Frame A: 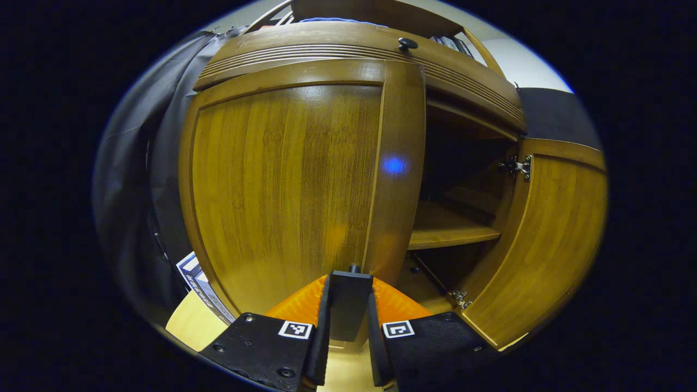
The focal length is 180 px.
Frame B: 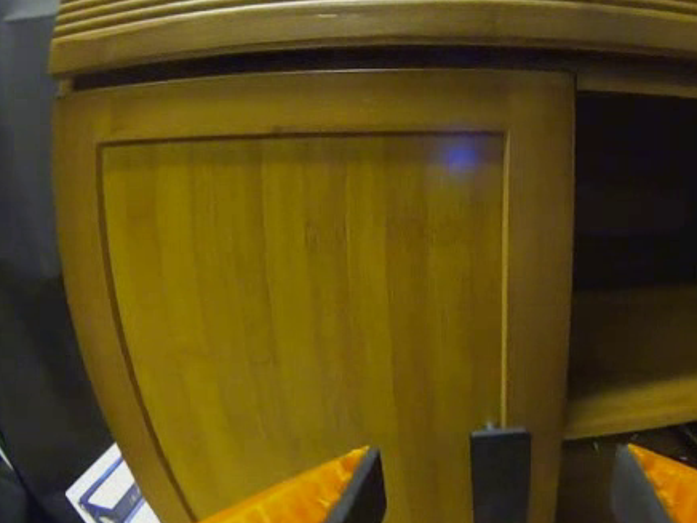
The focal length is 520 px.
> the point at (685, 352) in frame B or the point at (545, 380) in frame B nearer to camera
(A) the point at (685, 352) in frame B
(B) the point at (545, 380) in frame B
B
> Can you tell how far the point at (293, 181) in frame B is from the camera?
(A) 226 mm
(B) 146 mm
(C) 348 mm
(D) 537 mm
A
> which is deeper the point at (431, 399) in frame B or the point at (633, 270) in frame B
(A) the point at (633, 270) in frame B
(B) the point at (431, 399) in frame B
A
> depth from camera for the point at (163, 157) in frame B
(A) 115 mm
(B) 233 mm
B
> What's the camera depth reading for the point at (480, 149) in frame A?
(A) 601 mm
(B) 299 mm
B
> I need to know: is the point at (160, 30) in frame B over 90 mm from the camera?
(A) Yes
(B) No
A
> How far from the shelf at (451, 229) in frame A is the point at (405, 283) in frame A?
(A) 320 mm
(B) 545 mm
A
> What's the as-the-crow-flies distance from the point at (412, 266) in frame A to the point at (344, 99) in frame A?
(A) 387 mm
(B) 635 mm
B
